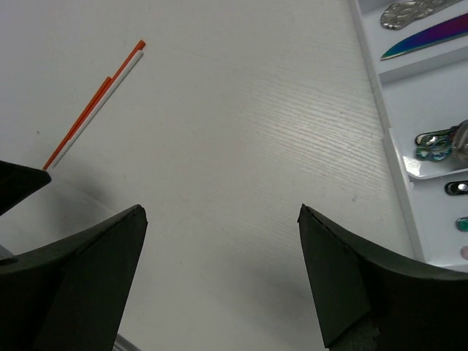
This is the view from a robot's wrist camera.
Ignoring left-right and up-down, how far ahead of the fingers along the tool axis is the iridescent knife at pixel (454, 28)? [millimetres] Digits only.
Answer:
196
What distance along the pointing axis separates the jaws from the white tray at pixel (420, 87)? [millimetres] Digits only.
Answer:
162
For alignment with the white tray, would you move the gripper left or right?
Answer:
right
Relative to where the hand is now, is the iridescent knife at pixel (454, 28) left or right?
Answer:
right
